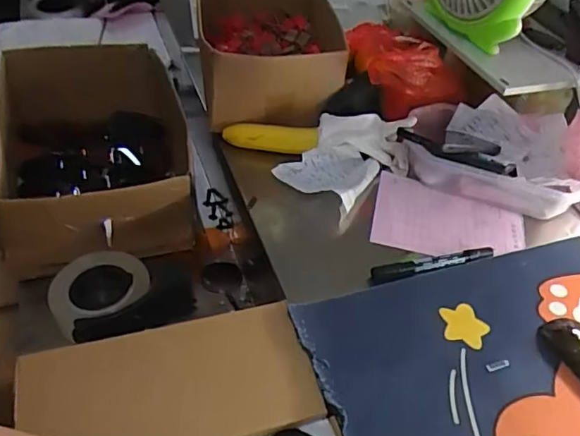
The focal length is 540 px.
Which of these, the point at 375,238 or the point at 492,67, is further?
the point at 492,67

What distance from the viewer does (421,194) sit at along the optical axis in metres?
0.76

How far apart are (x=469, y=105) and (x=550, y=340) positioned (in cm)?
37.7

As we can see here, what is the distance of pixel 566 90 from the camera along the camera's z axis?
2.536 feet

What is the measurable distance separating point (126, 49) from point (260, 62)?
0.36 meters

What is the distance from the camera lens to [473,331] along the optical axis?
587mm

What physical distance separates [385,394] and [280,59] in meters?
0.46

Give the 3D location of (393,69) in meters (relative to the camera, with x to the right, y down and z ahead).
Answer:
(0.151, -0.216, 0.770)

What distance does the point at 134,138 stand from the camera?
3.551 feet

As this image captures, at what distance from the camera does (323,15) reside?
3.247ft

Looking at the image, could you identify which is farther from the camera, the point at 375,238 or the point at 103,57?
the point at 103,57

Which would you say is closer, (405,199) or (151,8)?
(405,199)

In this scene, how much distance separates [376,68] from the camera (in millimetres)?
790

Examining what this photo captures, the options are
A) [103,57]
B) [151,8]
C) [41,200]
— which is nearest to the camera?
[41,200]

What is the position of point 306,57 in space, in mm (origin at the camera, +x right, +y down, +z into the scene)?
(24, -225, 749)

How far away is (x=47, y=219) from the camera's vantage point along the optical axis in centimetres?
68.7

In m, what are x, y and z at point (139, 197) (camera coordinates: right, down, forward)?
(-0.198, -0.027, 0.718)

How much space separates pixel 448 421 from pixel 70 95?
2.756ft

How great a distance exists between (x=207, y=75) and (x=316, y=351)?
459mm

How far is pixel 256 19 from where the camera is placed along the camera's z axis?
1.04 m

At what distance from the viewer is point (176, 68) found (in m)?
1.17

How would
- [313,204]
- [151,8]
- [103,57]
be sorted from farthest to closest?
[151,8] → [103,57] → [313,204]

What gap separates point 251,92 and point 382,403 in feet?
1.57
